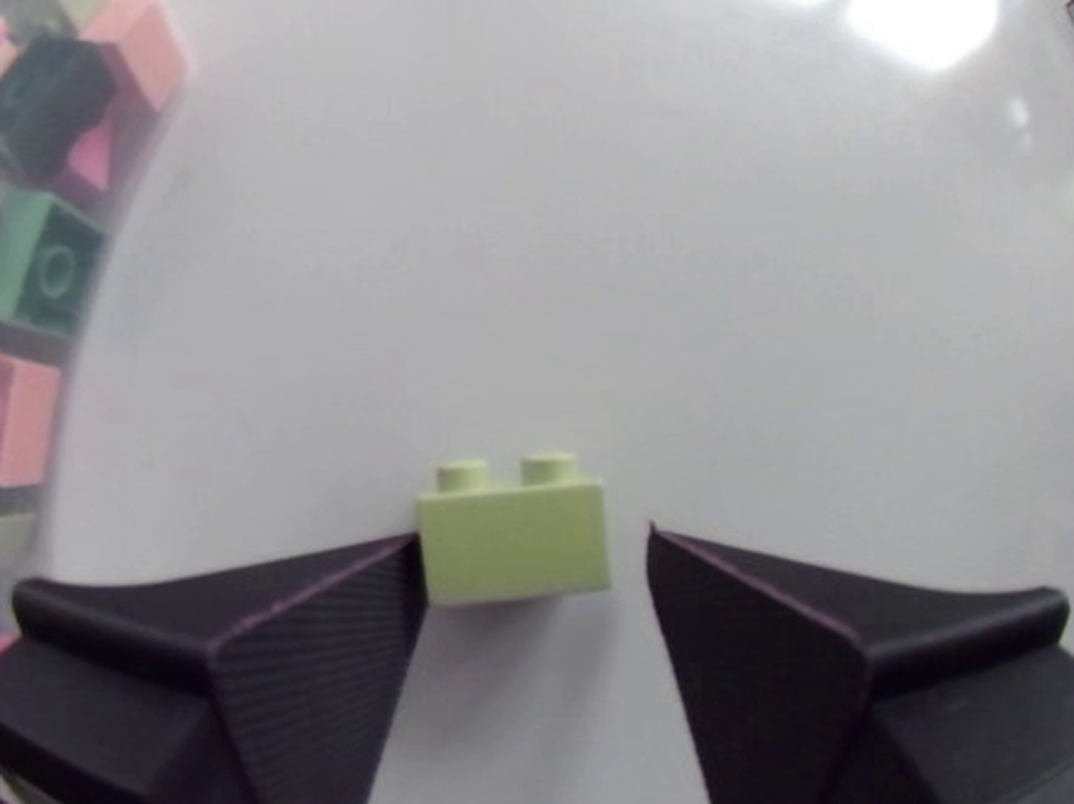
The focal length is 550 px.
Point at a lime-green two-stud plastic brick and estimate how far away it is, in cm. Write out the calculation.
Position in the image: (512, 527)
Edge pixels: (420, 536), (604, 520)
Apparent span = sqrt((604 - 420)**2 + (536 - 520)**2) = 185 px
Real span ~ 3.1 cm
Distance from the camera = focal length * real span / apparent span = 550 * 3.1 / 185 = 9.2 cm
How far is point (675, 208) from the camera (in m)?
0.131
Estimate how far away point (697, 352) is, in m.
0.128
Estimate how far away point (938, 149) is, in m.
0.145
